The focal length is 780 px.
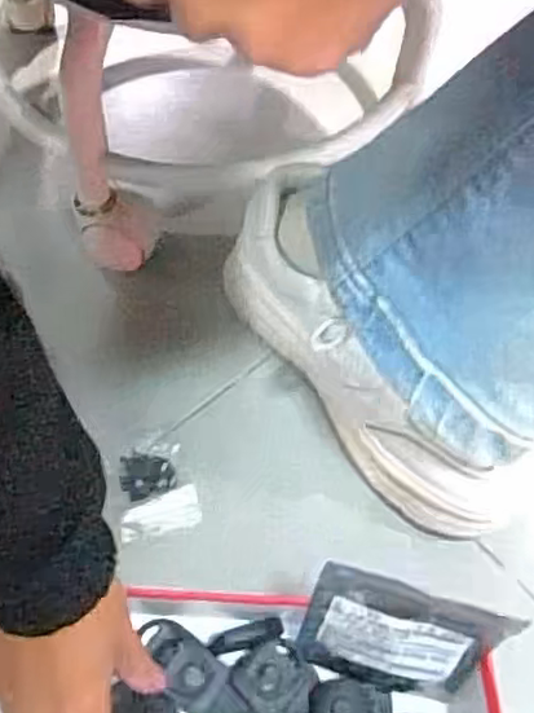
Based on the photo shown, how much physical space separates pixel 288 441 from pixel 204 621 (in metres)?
0.123

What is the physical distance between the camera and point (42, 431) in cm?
30.9

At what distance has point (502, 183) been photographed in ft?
1.065

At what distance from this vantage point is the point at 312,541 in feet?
1.532

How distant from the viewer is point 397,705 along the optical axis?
0.421 m

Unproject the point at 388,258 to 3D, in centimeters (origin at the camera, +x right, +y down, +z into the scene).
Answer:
(5.9, -4.9, 38.3)

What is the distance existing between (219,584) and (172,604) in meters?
0.029

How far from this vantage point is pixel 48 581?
1.065ft

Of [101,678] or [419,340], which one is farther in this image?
[419,340]

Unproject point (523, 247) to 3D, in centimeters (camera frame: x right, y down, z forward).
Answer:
(11.0, -4.7, 33.7)

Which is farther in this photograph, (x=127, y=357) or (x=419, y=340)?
(x=127, y=357)

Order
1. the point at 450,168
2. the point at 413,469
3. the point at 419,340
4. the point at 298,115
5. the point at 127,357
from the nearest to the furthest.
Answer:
the point at 450,168 < the point at 419,340 < the point at 413,469 < the point at 127,357 < the point at 298,115

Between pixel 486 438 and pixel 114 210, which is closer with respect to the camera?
pixel 486 438

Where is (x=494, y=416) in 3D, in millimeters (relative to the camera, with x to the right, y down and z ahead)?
(110, 29, 383)

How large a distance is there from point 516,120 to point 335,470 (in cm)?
25.1

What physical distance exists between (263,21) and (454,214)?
16.8 cm

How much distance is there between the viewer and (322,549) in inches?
18.30

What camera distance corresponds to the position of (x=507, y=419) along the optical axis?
1.257 feet

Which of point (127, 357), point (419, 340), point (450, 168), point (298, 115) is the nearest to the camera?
point (450, 168)

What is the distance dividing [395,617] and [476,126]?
0.229 meters

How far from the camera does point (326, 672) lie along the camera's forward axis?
42.0cm

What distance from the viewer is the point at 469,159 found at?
0.333 m

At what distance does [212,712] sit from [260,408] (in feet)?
0.606
